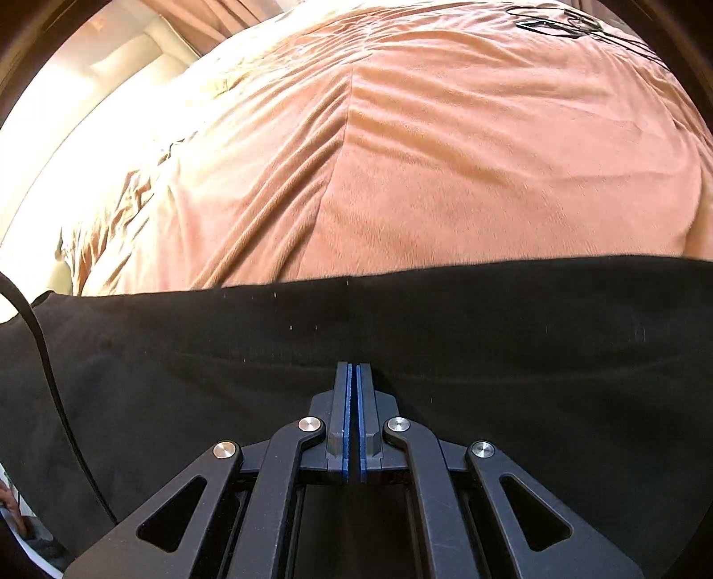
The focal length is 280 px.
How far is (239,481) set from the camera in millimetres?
61

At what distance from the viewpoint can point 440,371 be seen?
0.376 ft

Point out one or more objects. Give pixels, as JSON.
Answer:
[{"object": "black pants", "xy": [356, 329]}, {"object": "orange blanket", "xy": [446, 155]}]

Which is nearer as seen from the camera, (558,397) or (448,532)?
(448,532)

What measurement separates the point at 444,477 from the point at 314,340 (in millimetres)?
94

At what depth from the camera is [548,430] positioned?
0.282 ft

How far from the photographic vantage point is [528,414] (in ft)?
0.303

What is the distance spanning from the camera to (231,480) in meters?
0.057

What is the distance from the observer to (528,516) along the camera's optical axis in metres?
0.047

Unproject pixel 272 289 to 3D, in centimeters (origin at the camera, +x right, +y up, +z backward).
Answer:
(-4.5, 0.8, -15.0)

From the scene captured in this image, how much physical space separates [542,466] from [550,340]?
5.3cm

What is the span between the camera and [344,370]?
11.3 centimetres

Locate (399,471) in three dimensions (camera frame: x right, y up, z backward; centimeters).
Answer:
(1.2, -4.6, -6.7)

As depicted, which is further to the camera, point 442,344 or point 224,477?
point 442,344

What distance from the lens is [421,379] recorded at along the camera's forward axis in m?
0.117

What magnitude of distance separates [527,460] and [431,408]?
1.92 inches

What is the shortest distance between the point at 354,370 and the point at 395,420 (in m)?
0.044

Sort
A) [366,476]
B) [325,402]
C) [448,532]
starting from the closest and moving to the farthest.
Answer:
[448,532]
[366,476]
[325,402]
